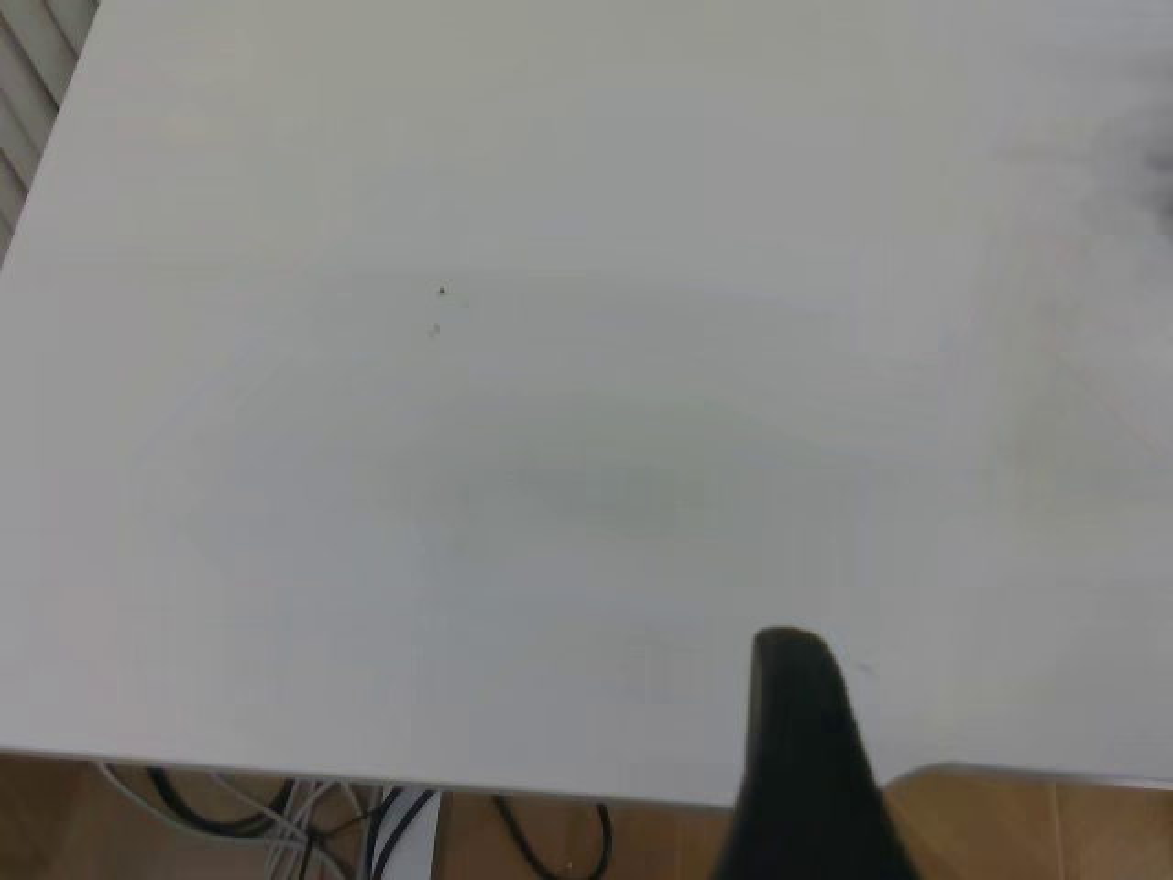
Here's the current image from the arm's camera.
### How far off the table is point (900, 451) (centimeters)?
about 0.0 cm

